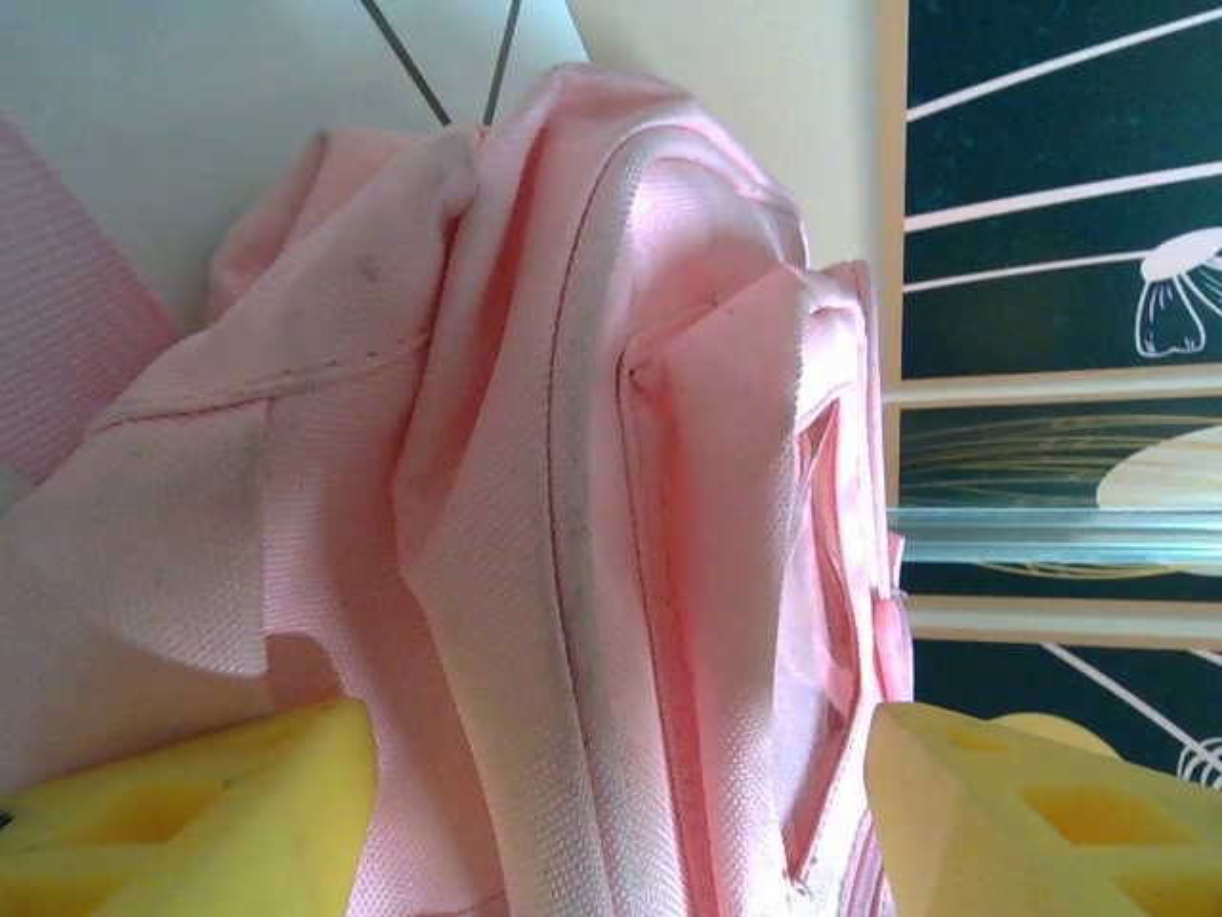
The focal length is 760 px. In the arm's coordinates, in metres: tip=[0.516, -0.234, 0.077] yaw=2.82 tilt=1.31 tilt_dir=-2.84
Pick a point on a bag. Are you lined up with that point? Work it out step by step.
Bag: pixel (506, 463)
Where the gripper would land if lowered vertically: (618, 738)
Offset right in the image: about -0.019 m
Offset up in the image: about 0.032 m
Image right, in the arm's axes = (cos(yaw), sin(yaw)) = (cos(2.82), sin(2.82)) = (-0.949, 0.316)
Image up, in the arm's axes = (-sin(yaw), cos(yaw)) = (-0.316, -0.949)
Move = offset right * image right + offset up * image up = -0.019 * (-0.949, 0.316) + 0.032 * (-0.316, -0.949) = (0.008, -0.036) m
Goal = tip + move = (0.516, -0.234) + (0.008, -0.036) = (0.524, -0.270) m
Length of the move = sqrt(0.008^2 + (-0.036)^2) = 0.037 m
Lined up (within 0.02 m)? 0.037 >= 0.02, so no
